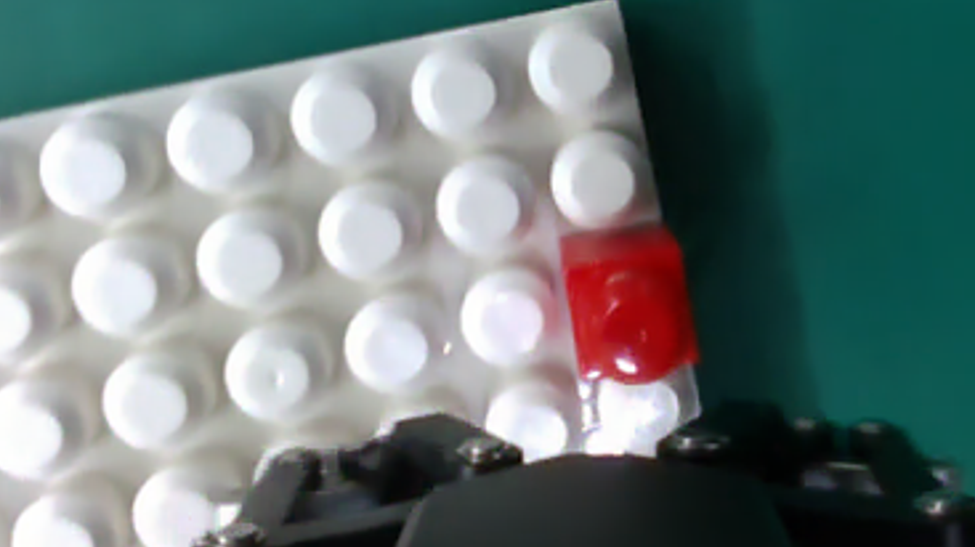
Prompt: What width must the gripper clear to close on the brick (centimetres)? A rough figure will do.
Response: 3 cm.

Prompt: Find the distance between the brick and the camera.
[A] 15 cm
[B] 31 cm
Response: [B]

